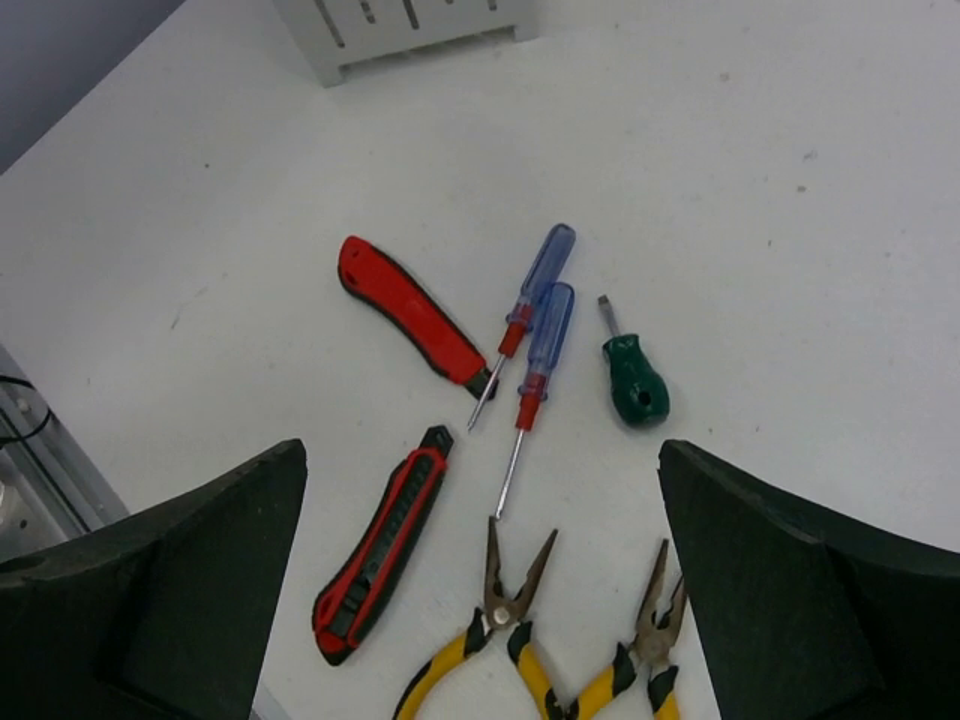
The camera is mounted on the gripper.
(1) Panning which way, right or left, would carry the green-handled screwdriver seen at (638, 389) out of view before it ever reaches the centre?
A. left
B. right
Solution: A
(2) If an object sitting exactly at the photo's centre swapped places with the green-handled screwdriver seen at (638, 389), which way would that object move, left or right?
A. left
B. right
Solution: B
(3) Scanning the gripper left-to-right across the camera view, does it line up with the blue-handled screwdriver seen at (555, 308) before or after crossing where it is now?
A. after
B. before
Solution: A
